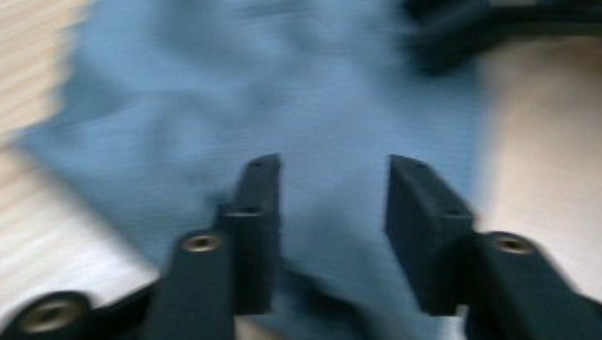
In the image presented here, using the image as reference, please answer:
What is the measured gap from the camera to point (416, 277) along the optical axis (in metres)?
0.08

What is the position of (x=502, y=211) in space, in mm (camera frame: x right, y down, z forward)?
(73, 15, 132)

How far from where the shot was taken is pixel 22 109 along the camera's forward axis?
13.9 centimetres

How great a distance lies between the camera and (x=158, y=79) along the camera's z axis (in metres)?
0.15

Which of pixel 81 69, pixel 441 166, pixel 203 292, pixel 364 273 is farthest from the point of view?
pixel 81 69

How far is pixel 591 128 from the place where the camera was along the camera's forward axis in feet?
0.49

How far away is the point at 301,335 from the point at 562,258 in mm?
97

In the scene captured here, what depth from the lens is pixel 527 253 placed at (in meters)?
0.06

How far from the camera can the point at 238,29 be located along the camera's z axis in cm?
15.6

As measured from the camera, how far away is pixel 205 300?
0.05 metres

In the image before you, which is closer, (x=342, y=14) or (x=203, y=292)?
(x=203, y=292)

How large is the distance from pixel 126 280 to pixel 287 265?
5.3 centimetres

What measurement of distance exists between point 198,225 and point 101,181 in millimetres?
47

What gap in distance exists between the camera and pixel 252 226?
71 mm

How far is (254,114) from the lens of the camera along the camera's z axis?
0.437ft

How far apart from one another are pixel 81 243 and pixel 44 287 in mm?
16

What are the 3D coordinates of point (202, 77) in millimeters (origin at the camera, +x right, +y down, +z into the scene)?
(-41, -38, 150)

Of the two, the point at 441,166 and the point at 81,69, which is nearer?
the point at 441,166

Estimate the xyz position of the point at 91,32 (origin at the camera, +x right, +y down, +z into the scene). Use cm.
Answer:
(-9.2, -6.0, 15.7)

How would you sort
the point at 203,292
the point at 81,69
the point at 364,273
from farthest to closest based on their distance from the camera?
1. the point at 81,69
2. the point at 364,273
3. the point at 203,292

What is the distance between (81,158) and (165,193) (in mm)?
44

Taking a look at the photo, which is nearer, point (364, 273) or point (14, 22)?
point (364, 273)
